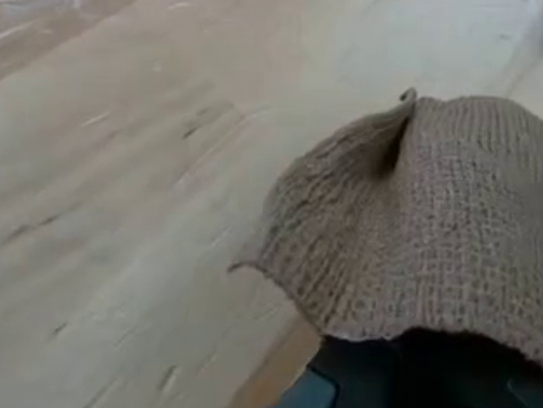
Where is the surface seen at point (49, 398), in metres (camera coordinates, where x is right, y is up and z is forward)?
(-0.037, -0.033, 0.098)

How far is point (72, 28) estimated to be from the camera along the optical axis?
12.3 centimetres

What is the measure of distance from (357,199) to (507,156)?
0.029 metres

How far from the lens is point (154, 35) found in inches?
5.16

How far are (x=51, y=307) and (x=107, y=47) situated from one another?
0.056 metres

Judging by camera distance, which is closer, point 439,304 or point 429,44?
point 439,304

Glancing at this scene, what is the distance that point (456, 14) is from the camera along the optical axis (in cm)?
18.5

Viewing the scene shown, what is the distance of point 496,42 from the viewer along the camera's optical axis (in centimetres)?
19.1

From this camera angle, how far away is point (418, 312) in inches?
3.07

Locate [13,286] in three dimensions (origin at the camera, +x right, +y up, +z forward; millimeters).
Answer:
(-44, -14, 102)

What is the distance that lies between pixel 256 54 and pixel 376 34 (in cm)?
4.3

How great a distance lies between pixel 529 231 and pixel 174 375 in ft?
0.228

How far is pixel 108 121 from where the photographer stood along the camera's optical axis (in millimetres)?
120

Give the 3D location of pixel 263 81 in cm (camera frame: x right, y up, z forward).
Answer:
(-0.1, 3.0, 14.0)

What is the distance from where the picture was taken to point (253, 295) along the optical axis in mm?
120

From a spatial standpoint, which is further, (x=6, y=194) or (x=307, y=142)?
(x=307, y=142)

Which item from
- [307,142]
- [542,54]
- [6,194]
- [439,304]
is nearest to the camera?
[439,304]

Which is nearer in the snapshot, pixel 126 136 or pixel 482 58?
pixel 126 136

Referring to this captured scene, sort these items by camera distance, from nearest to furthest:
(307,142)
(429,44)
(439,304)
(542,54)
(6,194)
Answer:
(439,304) < (6,194) < (307,142) < (429,44) < (542,54)

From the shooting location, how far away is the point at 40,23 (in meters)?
0.120

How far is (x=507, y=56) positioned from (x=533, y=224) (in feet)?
0.396

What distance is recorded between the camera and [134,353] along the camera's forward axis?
10.6cm
